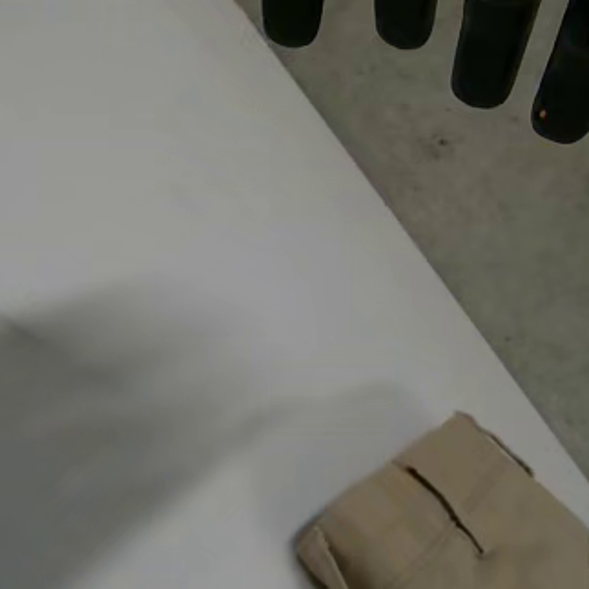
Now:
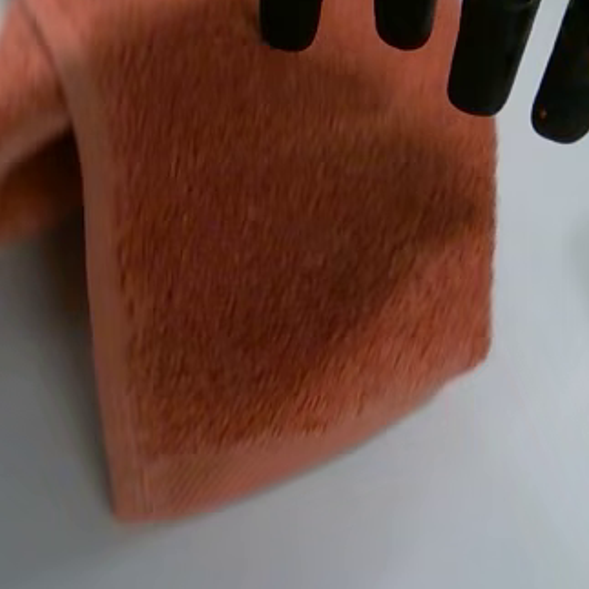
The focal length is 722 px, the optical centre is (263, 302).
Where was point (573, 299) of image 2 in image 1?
[239, 489]
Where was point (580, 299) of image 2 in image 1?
[246, 489]
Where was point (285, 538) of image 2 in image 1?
out of view
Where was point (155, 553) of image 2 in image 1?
out of view
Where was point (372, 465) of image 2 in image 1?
out of view
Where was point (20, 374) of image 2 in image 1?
out of view
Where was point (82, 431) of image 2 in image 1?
out of view
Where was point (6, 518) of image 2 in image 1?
out of view
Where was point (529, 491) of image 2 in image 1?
out of view
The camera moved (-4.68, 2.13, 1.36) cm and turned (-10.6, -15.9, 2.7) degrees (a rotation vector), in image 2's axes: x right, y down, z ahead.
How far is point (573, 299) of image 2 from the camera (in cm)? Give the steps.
Match in image 1: (239, 489)
Lens distortion: small
With the camera's turn undone = (239, 489) rotated by (10.6, 15.9, -2.7) degrees = (447, 350)
Disparity in x = 447 - 573 = -126 px
Pixels from centre = 447 - 263 = 184 px
Depth = (focal length * move right - pixels from centre * move ahead) / disparity = (722 * (-4.68) - 184 * 1.36) / (-126) = (-3378.96 - 250.24) / (-126) = -3629.2 / (-126) = 28.8 cm
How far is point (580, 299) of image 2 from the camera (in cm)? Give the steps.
Match in image 1: (246, 489)
Lens distortion: small
With the camera's turn undone = (246, 489) rotated by (10.6, 15.9, -2.7) degrees = (454, 350)
Disparity in x = 454 - 580 = -126 px
Pixels from centre = 454 - 263 = 191 px
Depth = (focal length * move right - pixels from centre * move ahead) / disparity = (722 * (-4.68) - 191 * 1.36) / (-126) = (-3378.96 - 259.76) / (-126) = -3638.72 / (-126) = 28.9 cm
